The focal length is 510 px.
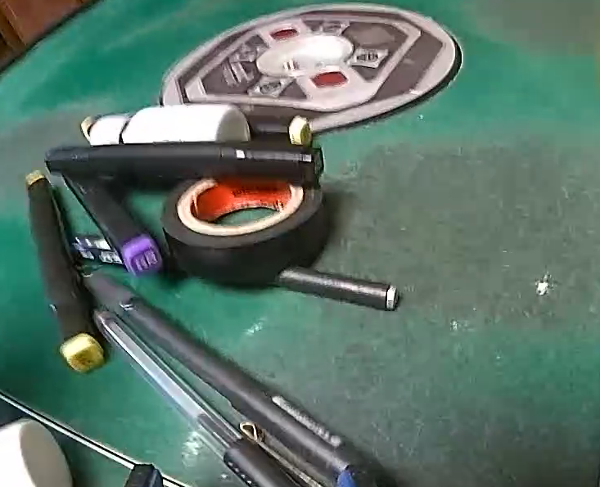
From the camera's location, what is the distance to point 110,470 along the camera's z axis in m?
0.14

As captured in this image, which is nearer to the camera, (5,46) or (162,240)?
(162,240)

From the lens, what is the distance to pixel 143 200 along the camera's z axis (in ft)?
0.77

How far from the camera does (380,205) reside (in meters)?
0.20

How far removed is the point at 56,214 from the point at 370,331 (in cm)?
16.4

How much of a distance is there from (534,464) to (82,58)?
48.3 cm

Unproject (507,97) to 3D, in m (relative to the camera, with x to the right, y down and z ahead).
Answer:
(0.111, -0.082, 0.247)

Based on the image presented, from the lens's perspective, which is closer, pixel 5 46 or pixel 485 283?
pixel 485 283

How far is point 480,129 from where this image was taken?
0.753 ft

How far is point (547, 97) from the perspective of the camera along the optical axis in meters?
0.24

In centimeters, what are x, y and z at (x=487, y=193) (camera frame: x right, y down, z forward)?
(7.7, -2.3, 19.8)

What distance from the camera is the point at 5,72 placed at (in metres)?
0.50

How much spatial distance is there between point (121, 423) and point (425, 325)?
0.350 feet

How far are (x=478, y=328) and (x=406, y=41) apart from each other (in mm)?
221

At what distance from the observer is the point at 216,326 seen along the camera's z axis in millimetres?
175

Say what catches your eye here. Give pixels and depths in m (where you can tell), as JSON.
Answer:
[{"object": "clear pen", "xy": [205, 408]}, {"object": "dark pen", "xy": [245, 399], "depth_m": 0.144}]

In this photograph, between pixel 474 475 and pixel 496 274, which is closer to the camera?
pixel 474 475

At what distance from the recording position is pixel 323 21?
0.36m
